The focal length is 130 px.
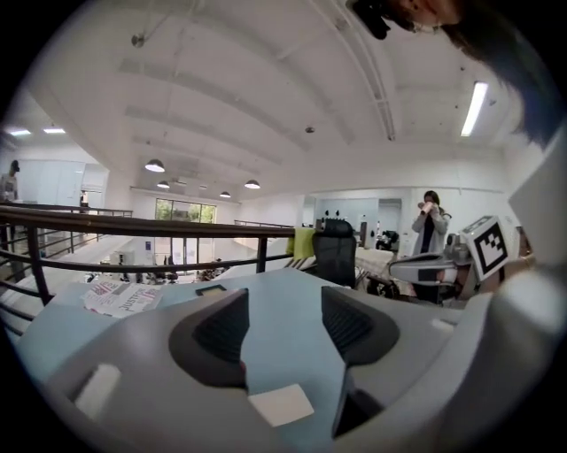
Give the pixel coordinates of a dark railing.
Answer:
(133,226)

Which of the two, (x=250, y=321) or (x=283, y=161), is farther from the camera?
(x=283, y=161)

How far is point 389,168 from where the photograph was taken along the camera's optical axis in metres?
2.497

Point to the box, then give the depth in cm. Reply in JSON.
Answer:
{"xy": [211, 288], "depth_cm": 46.7}

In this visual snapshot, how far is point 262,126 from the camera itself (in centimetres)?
301.2

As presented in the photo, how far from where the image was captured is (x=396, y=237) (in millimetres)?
4041

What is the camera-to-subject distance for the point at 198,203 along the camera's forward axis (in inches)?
216.71

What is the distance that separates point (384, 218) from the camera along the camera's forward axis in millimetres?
4366

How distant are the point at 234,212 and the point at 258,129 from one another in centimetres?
418.0

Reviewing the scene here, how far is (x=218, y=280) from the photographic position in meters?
0.558

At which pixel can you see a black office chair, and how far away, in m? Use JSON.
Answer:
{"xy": [337, 252], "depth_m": 1.185}

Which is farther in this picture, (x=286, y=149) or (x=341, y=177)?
(x=286, y=149)

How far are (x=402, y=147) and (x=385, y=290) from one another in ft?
10.240

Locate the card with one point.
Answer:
(282, 404)

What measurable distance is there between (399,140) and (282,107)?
2857 mm

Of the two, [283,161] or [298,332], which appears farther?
[283,161]

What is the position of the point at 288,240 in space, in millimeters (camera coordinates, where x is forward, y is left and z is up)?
(1173, -13, -152)

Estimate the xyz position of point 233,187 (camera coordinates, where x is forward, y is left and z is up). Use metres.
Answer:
(6.316, 2.683, 1.811)

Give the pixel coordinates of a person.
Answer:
(430,221)

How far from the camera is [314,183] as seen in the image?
154.45 inches

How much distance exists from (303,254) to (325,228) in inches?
12.28

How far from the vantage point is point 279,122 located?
291.6cm
